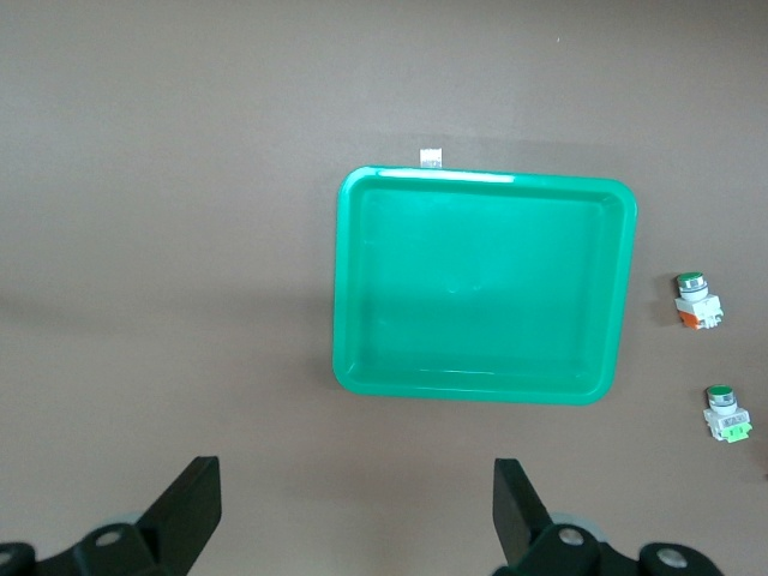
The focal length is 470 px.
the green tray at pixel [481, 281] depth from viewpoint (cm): 56
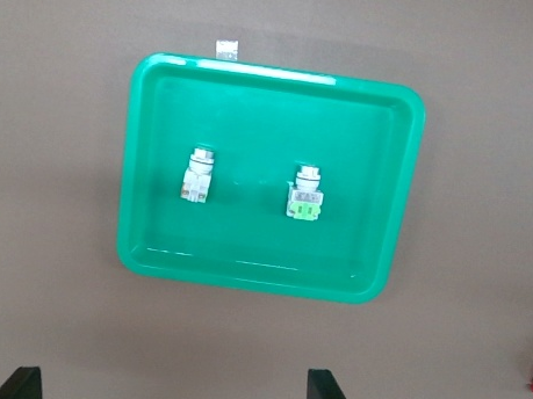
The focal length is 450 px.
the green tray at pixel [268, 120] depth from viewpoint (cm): 54
